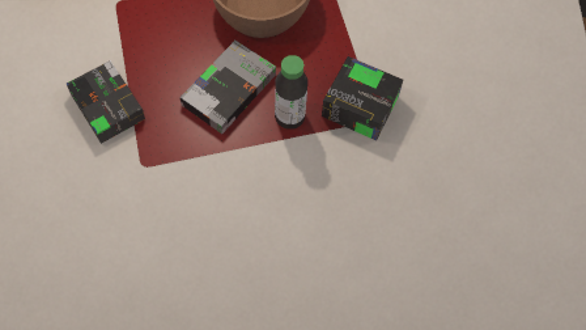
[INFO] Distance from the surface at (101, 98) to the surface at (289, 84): 286 mm
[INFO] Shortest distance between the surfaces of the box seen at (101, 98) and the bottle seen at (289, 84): 192 mm
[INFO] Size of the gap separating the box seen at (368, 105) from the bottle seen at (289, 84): 24 mm
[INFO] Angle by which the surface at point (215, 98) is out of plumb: 90 degrees
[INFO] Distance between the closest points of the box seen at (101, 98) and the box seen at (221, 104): 57 mm
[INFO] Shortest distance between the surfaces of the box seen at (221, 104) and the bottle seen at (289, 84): 37 mm
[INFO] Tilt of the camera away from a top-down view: 25 degrees
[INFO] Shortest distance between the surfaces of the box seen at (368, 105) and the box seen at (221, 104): 93 mm
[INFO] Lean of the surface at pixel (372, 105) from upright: 90 degrees
